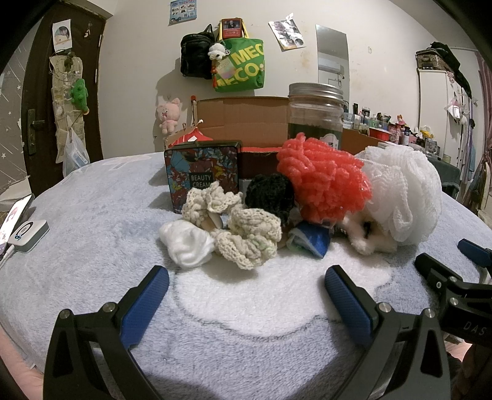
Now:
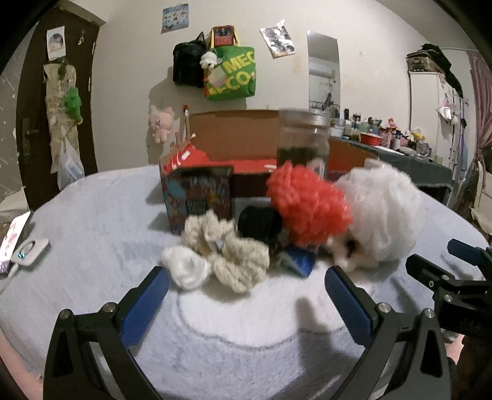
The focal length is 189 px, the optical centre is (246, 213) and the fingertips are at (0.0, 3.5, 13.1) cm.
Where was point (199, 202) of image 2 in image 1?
[204, 176]
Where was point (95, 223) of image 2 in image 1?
[95, 204]
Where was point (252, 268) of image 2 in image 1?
[262, 241]
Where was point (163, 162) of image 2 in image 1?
[168, 141]
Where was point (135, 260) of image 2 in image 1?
[131, 238]
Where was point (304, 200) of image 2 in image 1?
[320, 169]
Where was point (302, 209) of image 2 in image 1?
[317, 177]
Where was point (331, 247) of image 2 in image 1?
[347, 227]
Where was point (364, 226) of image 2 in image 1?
[383, 203]
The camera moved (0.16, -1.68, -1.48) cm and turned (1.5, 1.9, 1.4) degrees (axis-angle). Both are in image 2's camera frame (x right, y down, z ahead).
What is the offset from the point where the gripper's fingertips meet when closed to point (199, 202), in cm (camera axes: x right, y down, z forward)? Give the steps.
Match in image 1: (204, 176)
Lens distortion: small
With the camera's turn undone = (204, 176) rotated by (-1.5, -1.9, -1.4) degrees = (197, 182)
Parallax in y = 182 - 202 = -20 px
Pixels from centre = 182 - 213 = -31 px
Depth = (focal length * move down - pixels from centre * move ahead) / parallax = (189 * (-1.68) - (-31) * (-1.48)) / (-20) = (-317.52 - 45.88) / (-20) = -363.4 / (-20) = 18.2 cm
Right of the camera = (x - centre x) * depth / focal length = (199 - 246) * 18.2 / 189 = -4.5 cm
Down from the camera = (y - centre y) * depth / focal length = (202 - 213) * 18.2 / 189 = -1.1 cm
Offset = (right, down, depth) - fingertips = (-4.5, -1.1, 18.2) - (0.0, 3.5, 13.1) = (-4.5, -4.6, 5.1) cm
If I closed now, would that point be between the fingertips? no
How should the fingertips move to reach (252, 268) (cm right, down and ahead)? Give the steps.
Match in image 1: (262, 241)
Lens distortion: small
With the camera's turn undone = (262, 241) rotated by (-1.5, -1.9, -1.4) degrees = (256, 246)
Parallax in y = 246 - 268 = -22 px
Pixels from centre = 246 - 213 = 33 px
Depth = (focal length * move down - pixels from centre * move ahead) / parallax = (189 * (-1.68) - 33 * (-1.48)) / (-22) = (-317.52 - (-48.84)) / (-22) = -268.68 / (-22) = 12.2 cm
Right of the camera ~ 0.4 cm
Down from the camera ~ 3.7 cm
Offset = (right, down, depth) - fingertips = (0.4, 3.7, 12.2) - (0.0, 3.5, 13.1) = (0.4, 0.2, -0.9) cm
If I closed now, would that point be between the fingertips? yes
